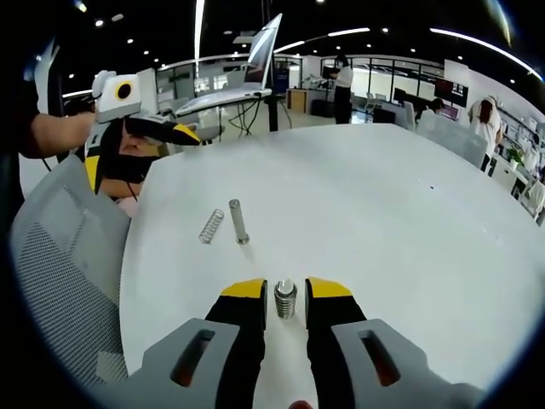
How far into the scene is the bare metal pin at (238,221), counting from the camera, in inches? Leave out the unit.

7.7

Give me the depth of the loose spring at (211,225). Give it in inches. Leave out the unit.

9.1

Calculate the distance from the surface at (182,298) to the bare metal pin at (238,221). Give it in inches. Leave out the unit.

4.2

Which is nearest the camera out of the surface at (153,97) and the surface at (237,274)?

surface at (237,274)

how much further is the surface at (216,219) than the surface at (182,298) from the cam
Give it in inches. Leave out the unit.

3.7

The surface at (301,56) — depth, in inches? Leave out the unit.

167.4

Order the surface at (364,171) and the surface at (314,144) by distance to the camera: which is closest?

surface at (364,171)

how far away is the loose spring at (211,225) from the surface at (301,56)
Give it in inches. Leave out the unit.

239.0

